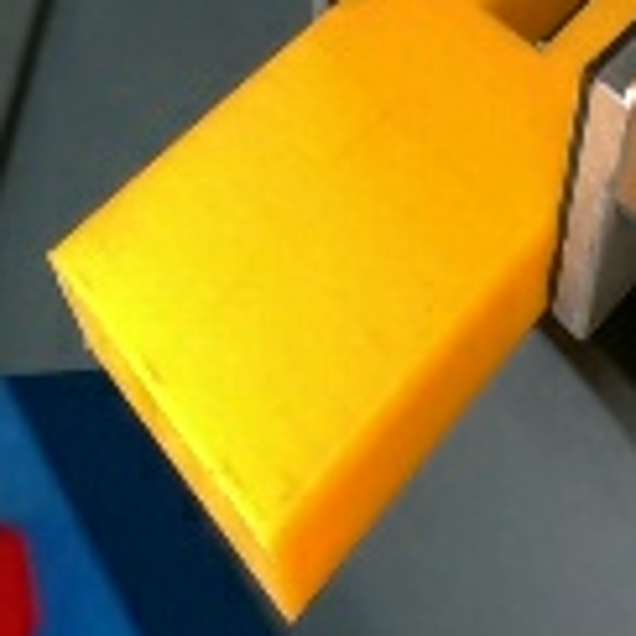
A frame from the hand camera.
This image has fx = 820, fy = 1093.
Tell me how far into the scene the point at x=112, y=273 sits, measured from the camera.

134 millimetres

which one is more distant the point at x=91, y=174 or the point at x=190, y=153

the point at x=91, y=174

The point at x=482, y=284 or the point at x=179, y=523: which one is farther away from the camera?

the point at x=179, y=523

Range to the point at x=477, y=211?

134 millimetres

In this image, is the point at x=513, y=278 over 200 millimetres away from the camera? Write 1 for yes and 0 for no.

0

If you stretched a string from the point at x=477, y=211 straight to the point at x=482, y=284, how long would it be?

11 millimetres

